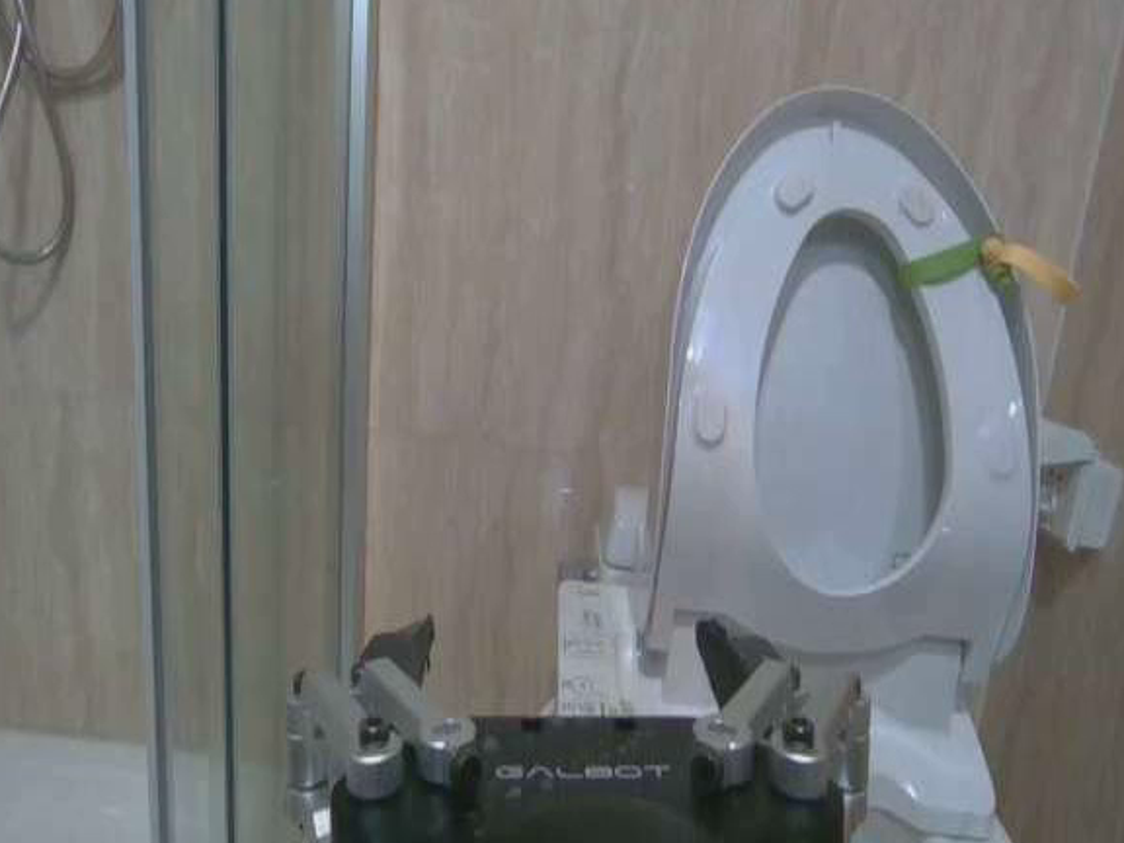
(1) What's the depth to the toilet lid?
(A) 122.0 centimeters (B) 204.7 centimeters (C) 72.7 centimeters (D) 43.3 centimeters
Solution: (C) 72.7 centimeters
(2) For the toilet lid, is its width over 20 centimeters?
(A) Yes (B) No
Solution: (A) Yes
